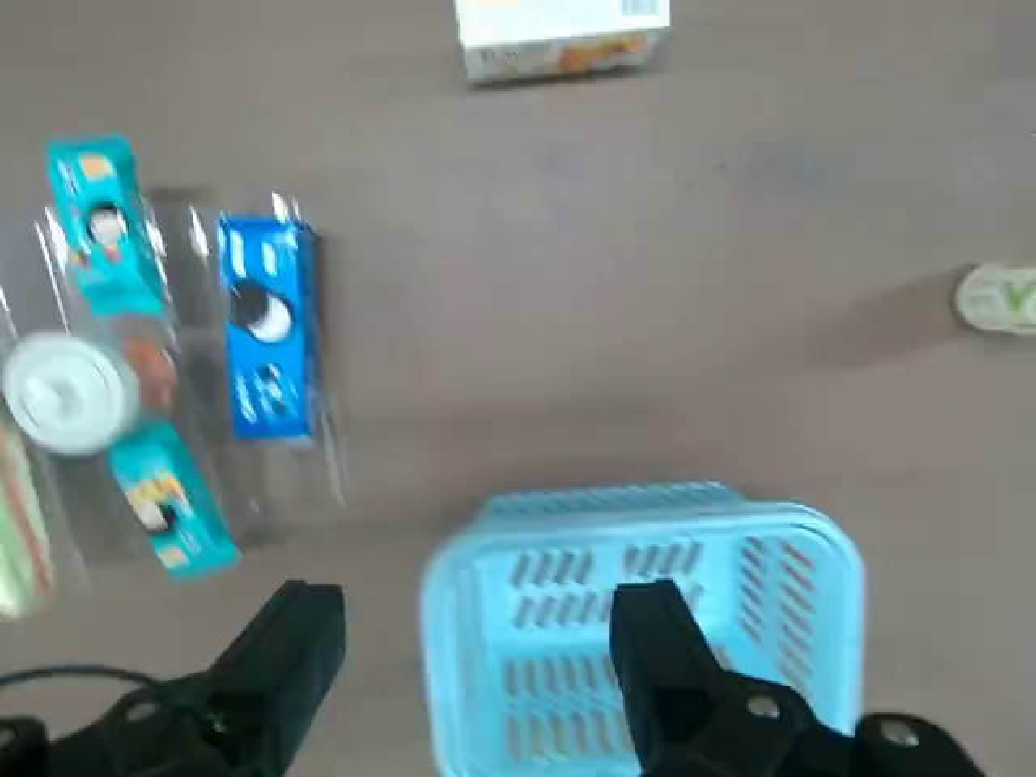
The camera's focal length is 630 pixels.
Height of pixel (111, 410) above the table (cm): 17.2
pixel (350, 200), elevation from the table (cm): 0.0
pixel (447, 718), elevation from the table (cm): 16.9
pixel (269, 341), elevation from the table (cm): 8.2
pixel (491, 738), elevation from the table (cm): 12.2
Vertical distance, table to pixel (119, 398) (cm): 17.1
